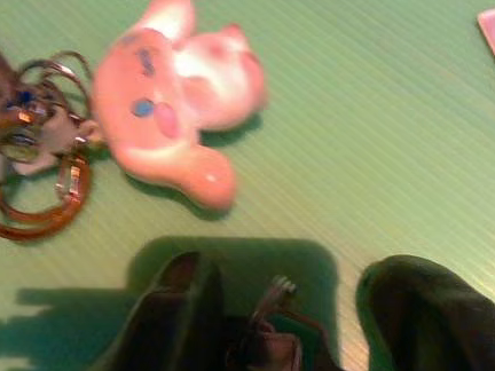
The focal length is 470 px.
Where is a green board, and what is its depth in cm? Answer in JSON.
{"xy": [392, 145], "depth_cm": 12.4}
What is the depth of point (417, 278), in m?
0.098
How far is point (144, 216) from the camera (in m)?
0.117
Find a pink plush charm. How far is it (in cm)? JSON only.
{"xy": [170, 83], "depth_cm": 10.1}
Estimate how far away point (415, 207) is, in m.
0.118
